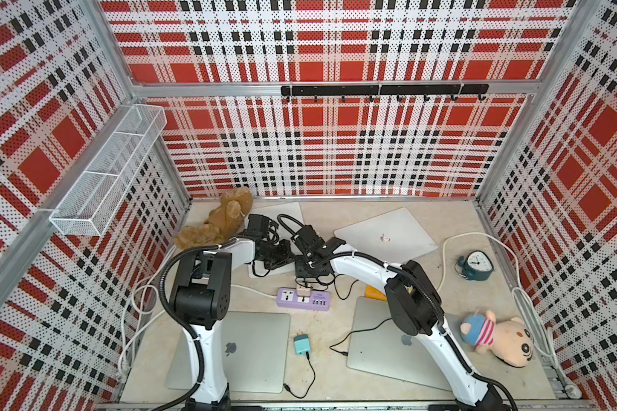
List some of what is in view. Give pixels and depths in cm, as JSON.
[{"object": "teal charger adapter", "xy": [302, 345], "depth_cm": 85.3}, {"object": "white wire basket shelf", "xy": [91, 203], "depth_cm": 70.4}, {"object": "black hook rail", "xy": [360, 89], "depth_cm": 89.7}, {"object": "teal alarm clock", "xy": [476, 264], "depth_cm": 98.6}, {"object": "white cable of orange strip", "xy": [472, 232], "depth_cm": 112.1}, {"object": "purple power strip", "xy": [287, 297], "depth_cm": 93.6}]
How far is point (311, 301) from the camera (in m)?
0.93
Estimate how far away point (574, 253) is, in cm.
82.8
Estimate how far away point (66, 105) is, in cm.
69.8
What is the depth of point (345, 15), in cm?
78.3
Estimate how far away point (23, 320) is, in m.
0.59
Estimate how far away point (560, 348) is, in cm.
88.3
